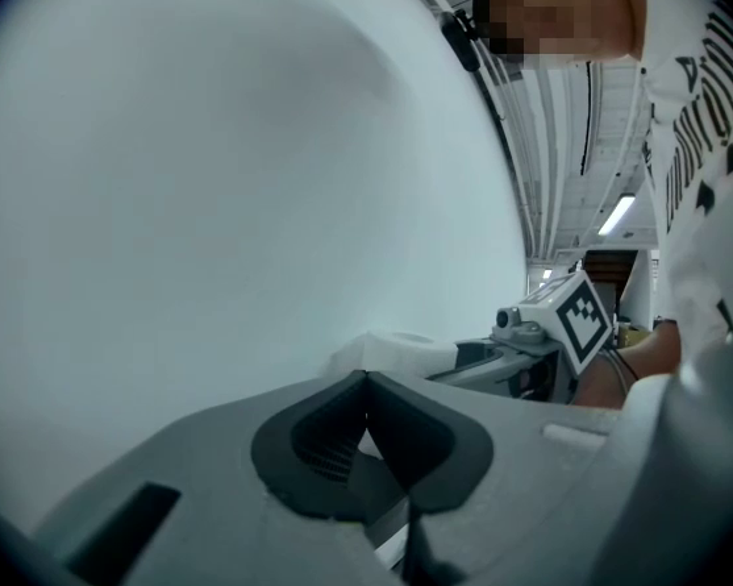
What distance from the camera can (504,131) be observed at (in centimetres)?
97.7

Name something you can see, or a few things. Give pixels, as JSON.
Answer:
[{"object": "roll", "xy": [391, 349]}]

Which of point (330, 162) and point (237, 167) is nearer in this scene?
point (237, 167)

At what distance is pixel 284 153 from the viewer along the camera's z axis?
140 mm

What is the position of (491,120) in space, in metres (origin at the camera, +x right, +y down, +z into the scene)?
(0.896, -1.203, 0.969)

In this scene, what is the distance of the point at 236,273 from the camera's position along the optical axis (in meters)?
0.13

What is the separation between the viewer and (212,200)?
10.9cm

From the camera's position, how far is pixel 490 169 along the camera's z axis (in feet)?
2.57

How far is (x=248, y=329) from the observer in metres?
0.14

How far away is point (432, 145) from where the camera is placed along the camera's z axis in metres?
0.33

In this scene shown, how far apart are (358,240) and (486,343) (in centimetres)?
18.2

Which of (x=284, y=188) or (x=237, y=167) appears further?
(x=284, y=188)

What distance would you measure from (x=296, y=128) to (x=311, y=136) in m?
0.02

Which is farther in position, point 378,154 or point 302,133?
point 378,154

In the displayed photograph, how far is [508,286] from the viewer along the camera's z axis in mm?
1215

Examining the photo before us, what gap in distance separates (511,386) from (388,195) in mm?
247

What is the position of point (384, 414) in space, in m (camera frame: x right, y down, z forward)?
(0.009, 0.060, 0.091)

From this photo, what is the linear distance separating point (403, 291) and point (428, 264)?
0.09 m
